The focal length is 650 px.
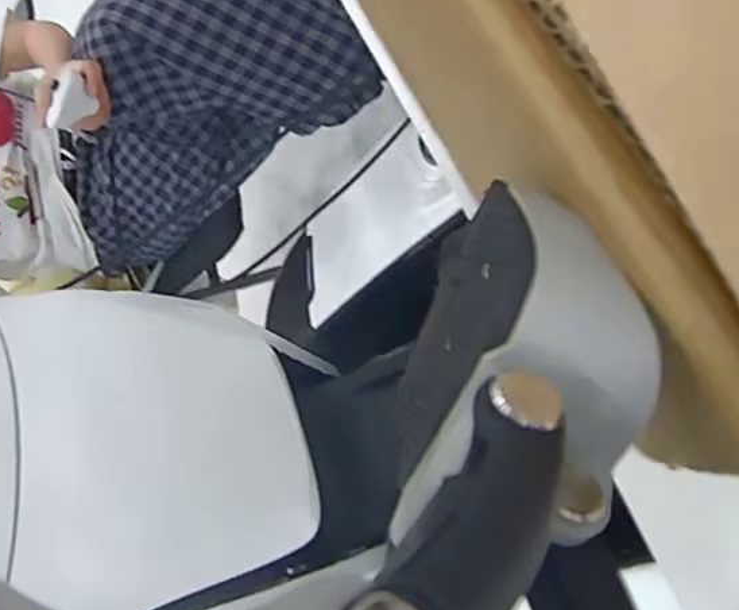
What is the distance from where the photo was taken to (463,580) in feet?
0.238

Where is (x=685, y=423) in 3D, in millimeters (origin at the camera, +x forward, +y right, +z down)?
(93, 37, 14)

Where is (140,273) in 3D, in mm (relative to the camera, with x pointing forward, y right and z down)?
(987, -364, -42)

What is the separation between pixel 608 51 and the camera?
90 millimetres

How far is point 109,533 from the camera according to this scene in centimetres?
31.5

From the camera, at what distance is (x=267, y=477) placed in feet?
1.295

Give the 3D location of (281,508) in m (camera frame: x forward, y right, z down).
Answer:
(0.397, -0.054, 0.119)

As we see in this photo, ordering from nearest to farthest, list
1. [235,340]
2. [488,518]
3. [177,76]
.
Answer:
1. [488,518]
2. [235,340]
3. [177,76]

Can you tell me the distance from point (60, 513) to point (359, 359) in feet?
1.536

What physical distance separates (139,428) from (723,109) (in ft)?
1.053

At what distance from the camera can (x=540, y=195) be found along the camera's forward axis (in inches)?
4.01

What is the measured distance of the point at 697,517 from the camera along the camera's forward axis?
0.267 meters

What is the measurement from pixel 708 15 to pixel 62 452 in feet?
1.031

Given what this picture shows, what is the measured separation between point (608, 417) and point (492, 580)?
27mm

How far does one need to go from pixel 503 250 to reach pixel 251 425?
324 mm

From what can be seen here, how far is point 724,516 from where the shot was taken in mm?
260

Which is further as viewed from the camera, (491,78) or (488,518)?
(491,78)

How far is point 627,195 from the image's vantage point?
0.087m

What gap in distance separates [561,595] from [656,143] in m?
0.057

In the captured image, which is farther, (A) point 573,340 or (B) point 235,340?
(B) point 235,340

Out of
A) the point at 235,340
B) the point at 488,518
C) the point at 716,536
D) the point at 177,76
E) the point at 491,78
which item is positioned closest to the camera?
the point at 488,518

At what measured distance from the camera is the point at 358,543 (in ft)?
1.410
